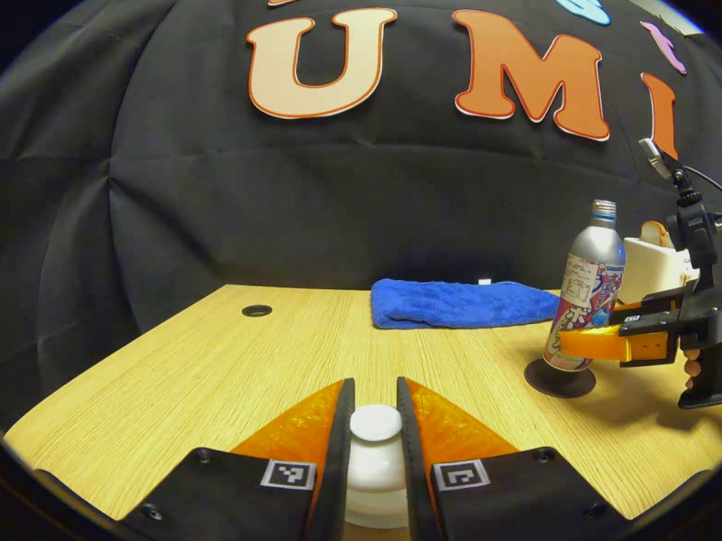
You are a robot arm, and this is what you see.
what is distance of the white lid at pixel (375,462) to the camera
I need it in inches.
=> 3.4 inches.
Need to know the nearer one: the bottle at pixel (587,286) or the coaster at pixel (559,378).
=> The bottle.
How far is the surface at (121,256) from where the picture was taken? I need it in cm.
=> 53.6 centimeters.
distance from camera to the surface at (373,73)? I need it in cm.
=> 43.5 centimeters.
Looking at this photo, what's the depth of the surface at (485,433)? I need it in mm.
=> 88 millimeters.
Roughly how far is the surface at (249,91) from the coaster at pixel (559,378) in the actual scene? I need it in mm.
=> 754 millimeters.
